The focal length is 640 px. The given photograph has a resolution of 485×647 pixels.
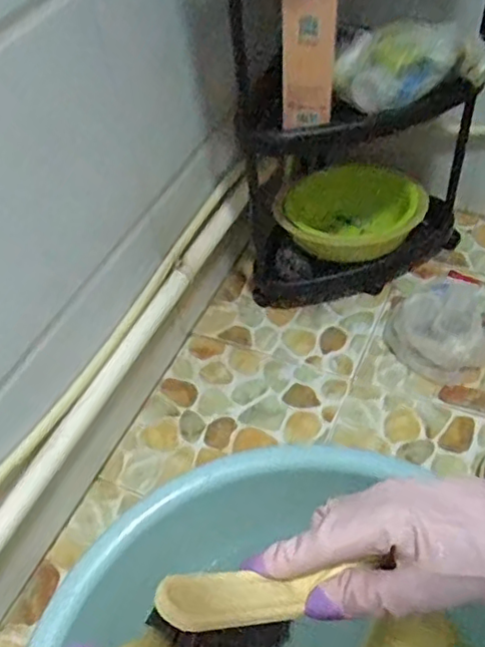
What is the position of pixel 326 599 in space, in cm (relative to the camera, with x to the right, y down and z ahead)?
(4.8, 15.7, 35.1)

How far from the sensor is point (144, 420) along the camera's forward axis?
101.4cm

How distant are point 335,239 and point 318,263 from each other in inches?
2.33

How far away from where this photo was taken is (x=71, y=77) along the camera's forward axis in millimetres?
754

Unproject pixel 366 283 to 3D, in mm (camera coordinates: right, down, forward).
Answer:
(215, -68, 1094)

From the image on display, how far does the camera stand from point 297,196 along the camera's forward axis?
1128 millimetres

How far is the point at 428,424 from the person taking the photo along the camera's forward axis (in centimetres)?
91.9

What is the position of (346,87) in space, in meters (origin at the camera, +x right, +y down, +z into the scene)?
(0.135, -0.301, 0.832)

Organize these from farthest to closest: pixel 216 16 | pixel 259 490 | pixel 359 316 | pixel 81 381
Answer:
pixel 359 316 > pixel 81 381 > pixel 216 16 > pixel 259 490

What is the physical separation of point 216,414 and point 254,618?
66.7 cm

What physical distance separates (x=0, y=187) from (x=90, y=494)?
0.450 metres

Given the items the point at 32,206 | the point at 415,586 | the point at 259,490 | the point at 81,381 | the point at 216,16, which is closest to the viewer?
the point at 415,586

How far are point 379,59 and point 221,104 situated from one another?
0.219 metres

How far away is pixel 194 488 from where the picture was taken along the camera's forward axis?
590 mm

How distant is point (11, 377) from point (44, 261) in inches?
6.40

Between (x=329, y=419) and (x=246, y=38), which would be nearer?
(x=246, y=38)

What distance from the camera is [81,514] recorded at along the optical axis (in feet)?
3.055

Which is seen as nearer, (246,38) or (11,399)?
(246,38)

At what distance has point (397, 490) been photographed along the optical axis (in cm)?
37.0

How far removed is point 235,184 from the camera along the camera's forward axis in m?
0.929

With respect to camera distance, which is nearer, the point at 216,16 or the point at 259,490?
the point at 259,490

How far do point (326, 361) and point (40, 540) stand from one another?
0.509 meters

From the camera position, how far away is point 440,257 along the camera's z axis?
111.8 centimetres
